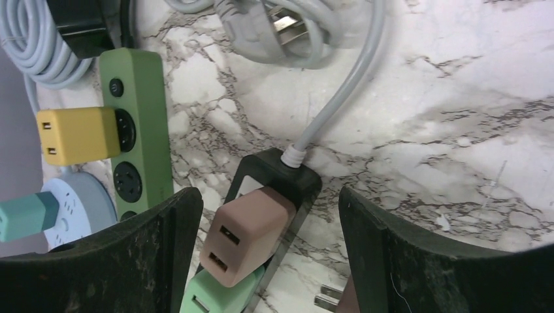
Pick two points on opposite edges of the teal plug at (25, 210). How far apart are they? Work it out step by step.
Real size ~ 4.2 cm
Endpoints: (22, 197), (32, 234)
Apparent size = sqrt((32 - 22)**2 + (234 - 197)**2) = 38 px
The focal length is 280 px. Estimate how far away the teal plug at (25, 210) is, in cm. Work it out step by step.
Distance from the camera = focal length * real size / apparent size = 280 * 4.2 / 38 = 30.9 cm
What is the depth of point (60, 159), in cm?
19.8
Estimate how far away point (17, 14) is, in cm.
27.1
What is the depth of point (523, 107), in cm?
13.6
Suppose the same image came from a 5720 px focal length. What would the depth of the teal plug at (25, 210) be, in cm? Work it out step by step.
Distance from the camera = focal length * real size / apparent size = 5720 * 4.2 / 38 = 632.2 cm
